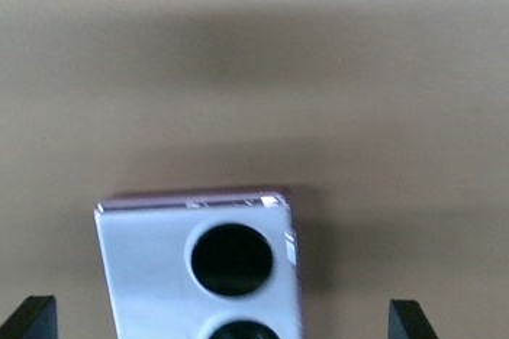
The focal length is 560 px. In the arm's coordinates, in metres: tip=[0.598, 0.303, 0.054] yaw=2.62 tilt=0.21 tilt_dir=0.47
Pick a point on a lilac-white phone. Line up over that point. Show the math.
Lilac-white phone: at (203, 291)
Going straight down, the gripper lands at: (245, 238)
Gap right in the picture ≈ -0.017 m
Gap up in the picture ≈ -0.023 m
Picture right, in the arm's axes = (cos(yaw), sin(yaw)) = (cos(2.62), sin(2.62)) = (-0.867, 0.498)
Picture up, in the arm's axes = (-sin(yaw), cos(yaw)) = (-0.498, -0.867)
Move = gap right * picture right + gap up * picture up = -0.017 * (-0.867, 0.498) + (-0.023) * (-0.498, -0.867) = (0.026, 0.011) m
New position = tip + move = (0.598, 0.303) + (0.026, 0.011) = (0.624, 0.314) m
Length of the move = sqrt(0.026^2 + 0.011^2) = 0.028 m
Already lined up (within 0.02 m)? 0.028 >= 0.02, so no
